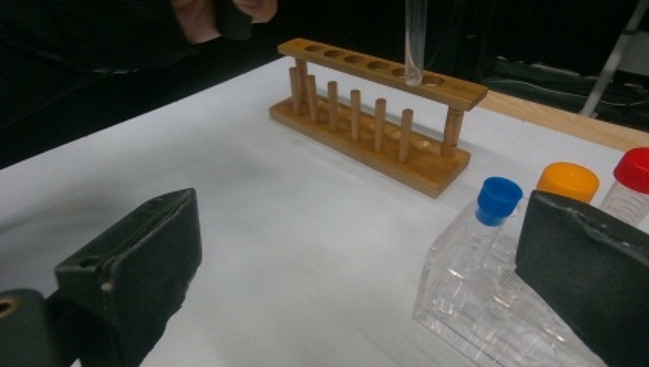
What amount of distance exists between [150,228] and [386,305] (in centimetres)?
19.7

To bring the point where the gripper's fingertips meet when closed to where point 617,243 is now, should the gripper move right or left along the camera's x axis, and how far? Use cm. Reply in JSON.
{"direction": "right", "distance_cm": 4.8}

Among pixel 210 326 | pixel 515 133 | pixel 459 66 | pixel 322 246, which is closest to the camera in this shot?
pixel 210 326

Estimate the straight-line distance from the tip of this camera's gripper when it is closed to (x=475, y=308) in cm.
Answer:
11.9

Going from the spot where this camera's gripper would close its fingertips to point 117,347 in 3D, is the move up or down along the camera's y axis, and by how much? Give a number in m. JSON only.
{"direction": "down", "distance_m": 0.022}

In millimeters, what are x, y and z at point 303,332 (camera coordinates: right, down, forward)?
(-13, 99, 220)

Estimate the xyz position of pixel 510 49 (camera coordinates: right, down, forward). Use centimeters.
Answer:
(110.1, -78.9, 195.1)

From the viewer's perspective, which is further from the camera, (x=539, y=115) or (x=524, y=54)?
(x=524, y=54)

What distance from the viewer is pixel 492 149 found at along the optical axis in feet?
1.183

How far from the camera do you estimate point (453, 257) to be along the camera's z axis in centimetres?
17.5

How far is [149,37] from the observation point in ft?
0.666

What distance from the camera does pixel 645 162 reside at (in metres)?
0.139

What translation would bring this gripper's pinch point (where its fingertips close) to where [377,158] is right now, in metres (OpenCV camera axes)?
(0.045, -0.032, 0.223)

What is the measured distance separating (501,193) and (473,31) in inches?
66.03

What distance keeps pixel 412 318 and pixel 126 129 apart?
42.0 centimetres

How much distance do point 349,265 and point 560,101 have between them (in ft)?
6.056

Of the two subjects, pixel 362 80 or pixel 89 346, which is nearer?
pixel 89 346

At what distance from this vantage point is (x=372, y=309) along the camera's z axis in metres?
0.229

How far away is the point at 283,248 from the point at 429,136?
194 mm

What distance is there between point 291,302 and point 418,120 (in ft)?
0.925

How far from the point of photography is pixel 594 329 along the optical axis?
0.068 m

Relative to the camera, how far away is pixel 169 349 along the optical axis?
0.705ft

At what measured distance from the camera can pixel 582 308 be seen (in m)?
0.071

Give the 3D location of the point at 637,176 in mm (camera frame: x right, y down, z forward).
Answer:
(132, -3, 139)

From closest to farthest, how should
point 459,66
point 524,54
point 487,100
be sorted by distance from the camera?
point 487,100 → point 459,66 → point 524,54

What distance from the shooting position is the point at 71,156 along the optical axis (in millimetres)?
394

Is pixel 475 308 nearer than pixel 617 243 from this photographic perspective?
No
